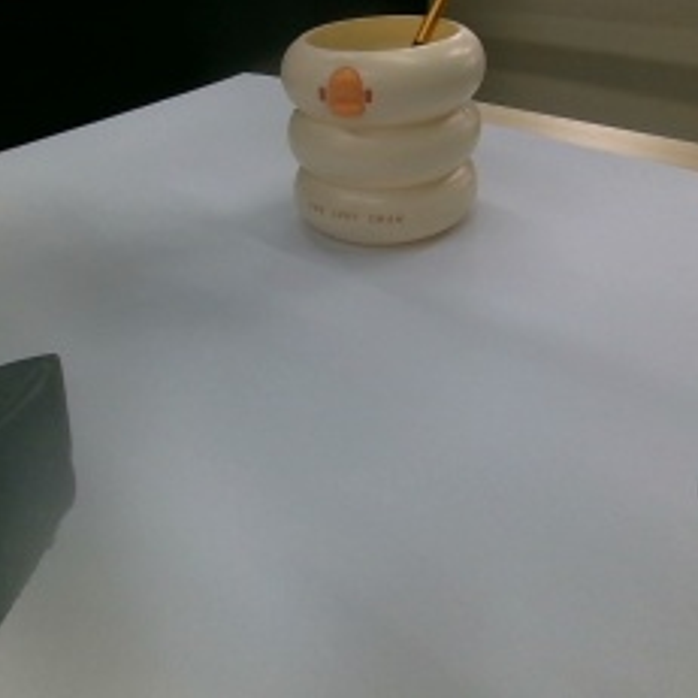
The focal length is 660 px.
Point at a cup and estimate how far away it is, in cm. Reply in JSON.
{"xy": [385, 122], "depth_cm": 30.5}
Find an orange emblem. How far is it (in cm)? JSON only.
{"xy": [345, 95], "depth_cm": 29.7}
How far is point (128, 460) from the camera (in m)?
0.237
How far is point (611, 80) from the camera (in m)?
1.400
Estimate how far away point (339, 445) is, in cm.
23.4
